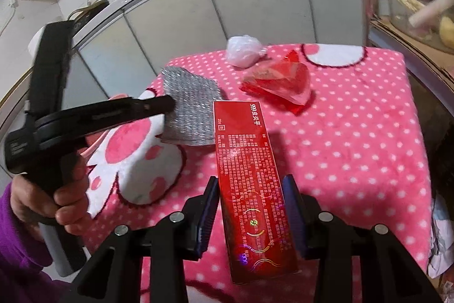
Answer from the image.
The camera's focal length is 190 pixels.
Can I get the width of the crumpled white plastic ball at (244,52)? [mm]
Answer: Around 69 millimeters.
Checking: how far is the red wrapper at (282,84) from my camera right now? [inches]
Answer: Around 7.8 inches.
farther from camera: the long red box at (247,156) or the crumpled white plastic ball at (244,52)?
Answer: The crumpled white plastic ball.
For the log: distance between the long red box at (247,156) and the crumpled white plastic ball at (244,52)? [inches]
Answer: Around 9.1 inches.
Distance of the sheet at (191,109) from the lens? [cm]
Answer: Around 21.9 centimeters.
